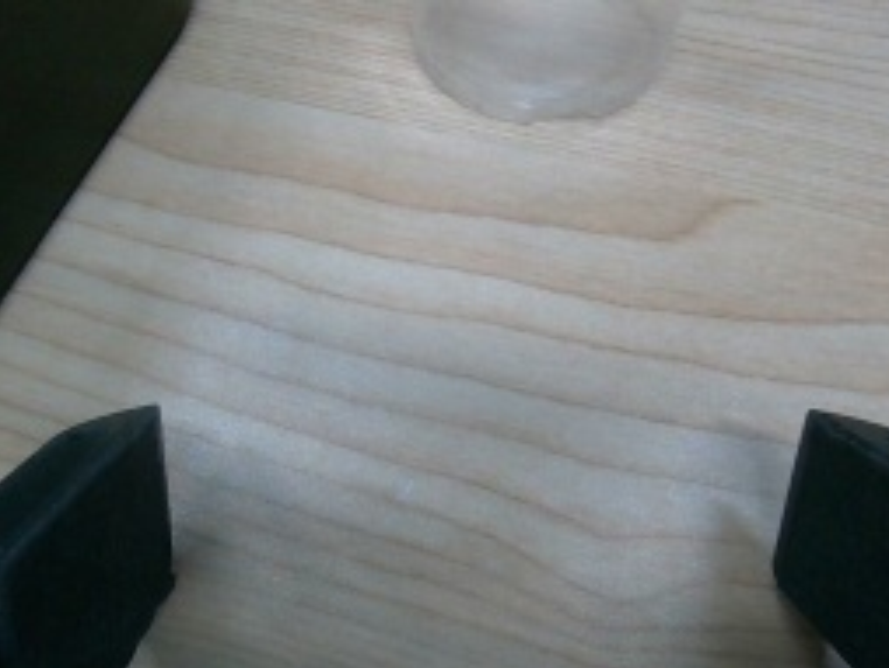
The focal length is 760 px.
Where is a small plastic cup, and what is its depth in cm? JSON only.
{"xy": [530, 61], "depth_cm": 14.6}
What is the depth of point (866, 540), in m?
0.075
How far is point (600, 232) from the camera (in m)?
0.127
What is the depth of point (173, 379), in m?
0.114
